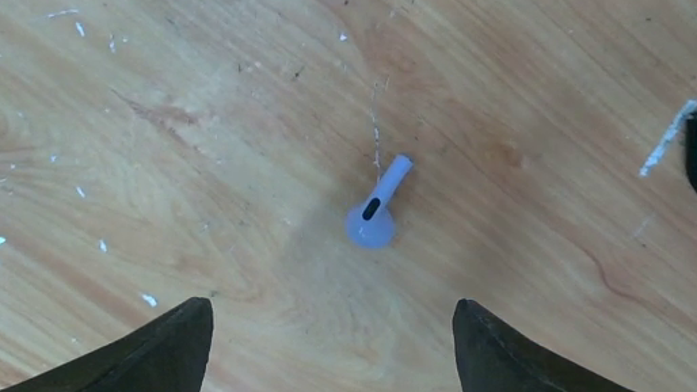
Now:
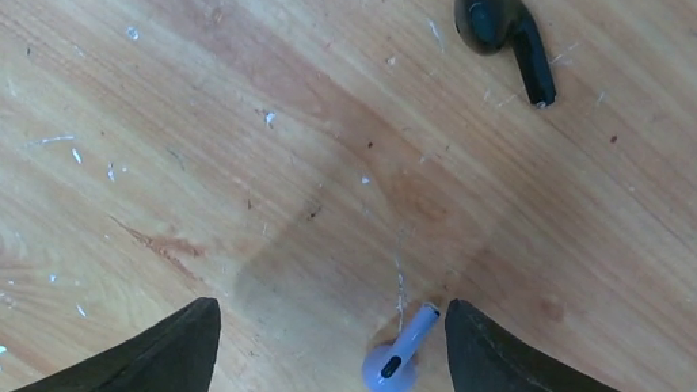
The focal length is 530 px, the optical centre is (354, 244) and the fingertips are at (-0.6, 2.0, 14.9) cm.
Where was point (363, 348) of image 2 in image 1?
[345, 208]
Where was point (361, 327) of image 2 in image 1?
[342, 186]
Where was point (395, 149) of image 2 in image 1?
[368, 5]
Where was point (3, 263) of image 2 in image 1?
[5, 146]
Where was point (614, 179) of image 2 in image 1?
[556, 23]
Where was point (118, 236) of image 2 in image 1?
[118, 109]
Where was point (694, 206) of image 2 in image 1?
[624, 45]
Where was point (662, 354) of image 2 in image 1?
[608, 194]
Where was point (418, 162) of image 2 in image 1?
[388, 16]
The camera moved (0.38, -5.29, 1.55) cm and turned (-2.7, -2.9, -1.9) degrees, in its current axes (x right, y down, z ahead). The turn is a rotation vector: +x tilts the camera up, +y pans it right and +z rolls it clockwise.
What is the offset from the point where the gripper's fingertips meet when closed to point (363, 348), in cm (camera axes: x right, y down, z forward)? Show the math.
Match in image 1: (345, 208)
Lens distortion: small
Without the rotation = (345, 208) rotated by (2.7, 2.9, 1.9) degrees = (373, 183)
Disparity in y = 183 - 348 = -165 px
Pixels from centre = 183 - 244 = -61 px
Depth = (focal length * move down - pixels from centre * move ahead) / disparity = (530 * (-5.29) - (-61) * 1.55) / (-165) = (-2803.7 - (-94.55)) / (-165) = -2709.15 / (-165) = 16.4 cm
Right of the camera = (x - centre x) * depth / focal length = (363 - 354) * 16.4 / 530 = 0.3 cm
Down from the camera = (y - centre y) * depth / focal length = (348 - 244) * 16.4 / 530 = 3.2 cm
From the fingertips = (right, down, depth) - fingertips = (0.3, 3.2, 16.4) - (-0.6, 2.0, 14.9) = (0.9, 1.2, 1.5) cm
Between the fingers? no
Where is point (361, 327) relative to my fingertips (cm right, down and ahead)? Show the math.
Match in image 1: (342, 186)
Lens distortion: small
Without the rotation = (342, 186) rotated by (2.7, 2.9, 1.9) degrees = (371, 161)
Disparity in y = 161 - 327 = -166 px
Pixels from centre = 161 - 244 = -83 px
Depth = (focal length * move down - pixels from centre * move ahead) / disparity = (530 * (-5.29) - (-83) * 1.55) / (-166) = (-2803.7 - (-128.65)) / (-166) = -2675.05 / (-166) = 16.1 cm
Right of the camera = (x - centre x) * depth / focal length = (361 - 354) * 16.1 / 530 = 0.2 cm
Down from the camera = (y - centre y) * depth / focal length = (327 - 244) * 16.1 / 530 = 2.5 cm
From the fingertips = (right, down, depth) - fingertips = (0.2, 2.5, 16.1) - (-0.6, 2.0, 14.9) = (0.8, 0.5, 1.2) cm
Between the fingers? maybe
